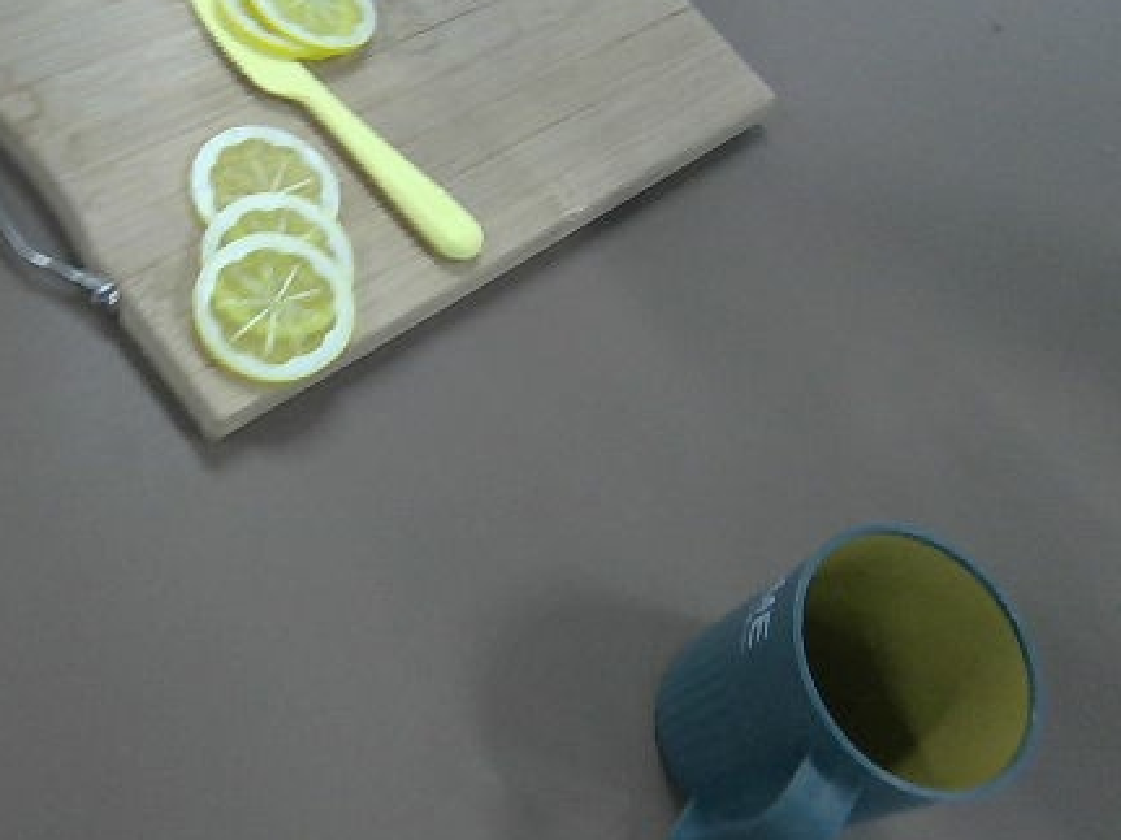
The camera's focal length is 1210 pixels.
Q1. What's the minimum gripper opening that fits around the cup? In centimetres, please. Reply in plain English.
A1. Roughly 7.2 cm.

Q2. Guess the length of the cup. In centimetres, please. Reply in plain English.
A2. Somewhere around 12.1 cm.

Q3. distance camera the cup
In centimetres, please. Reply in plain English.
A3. It's 41.7 cm away.

